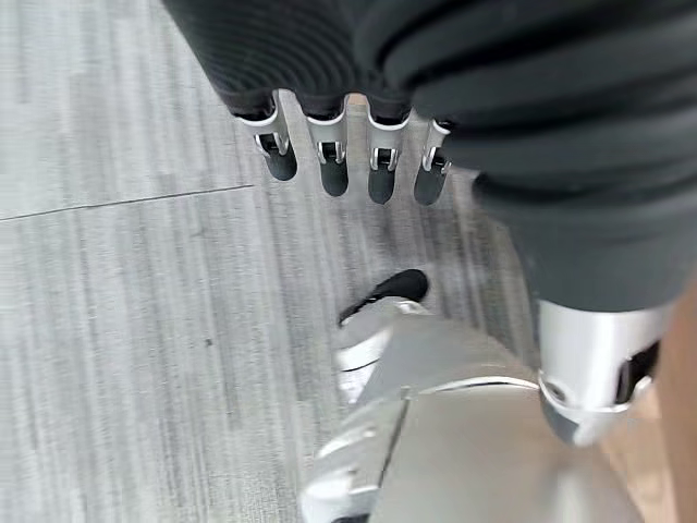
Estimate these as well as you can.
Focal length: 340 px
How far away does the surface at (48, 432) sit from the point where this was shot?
0.590m.
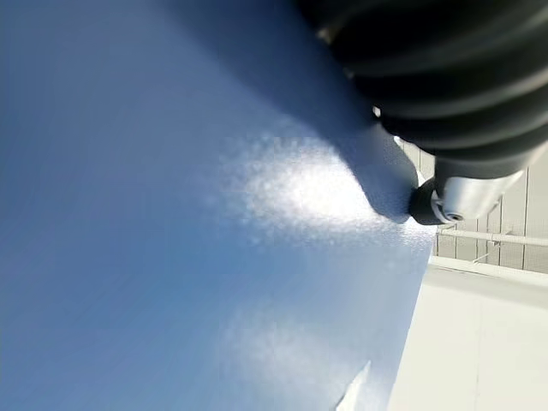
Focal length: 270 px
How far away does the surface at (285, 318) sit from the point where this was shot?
0.067m.
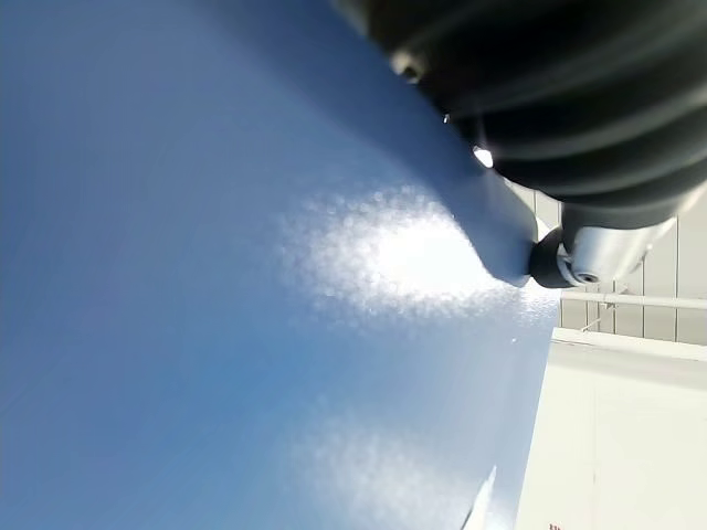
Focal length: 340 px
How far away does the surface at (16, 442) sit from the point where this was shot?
0.032m.
